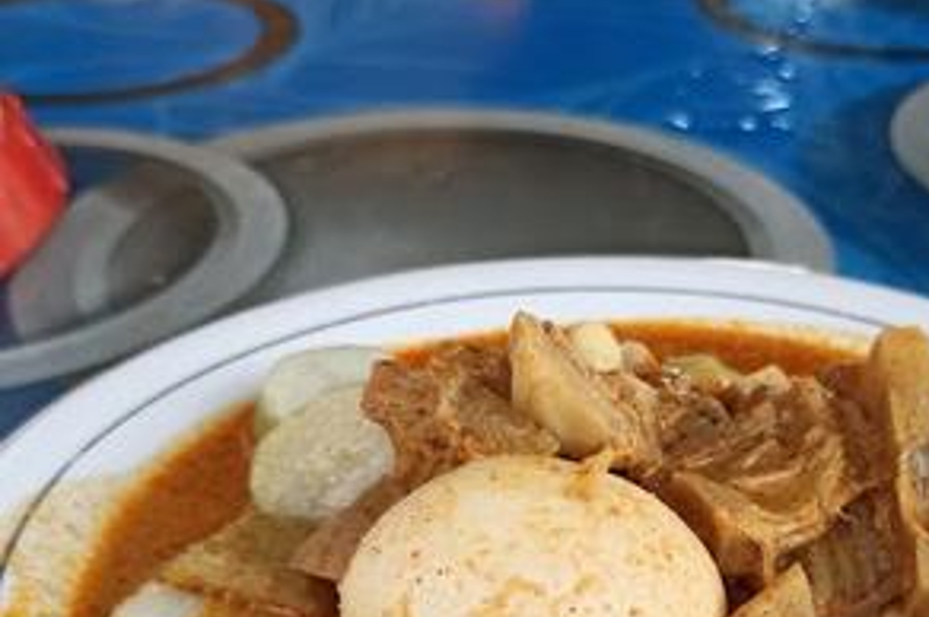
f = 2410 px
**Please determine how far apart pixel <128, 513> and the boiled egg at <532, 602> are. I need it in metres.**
Going straight from pixel <128, 513> to the boiled egg at <532, 602> covers 0.084 m.

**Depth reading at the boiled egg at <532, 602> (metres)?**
The range from the camera to the boiled egg at <532, 602> is 0.333 m.

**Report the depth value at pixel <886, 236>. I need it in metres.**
Looking through the camera, pixel <886, 236> is about 0.532 m away.

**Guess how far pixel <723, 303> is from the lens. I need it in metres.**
Pixel <723, 303> lies at roughly 0.446 m from the camera.

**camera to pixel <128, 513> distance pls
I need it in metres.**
The range from the camera to pixel <128, 513> is 0.384 m.

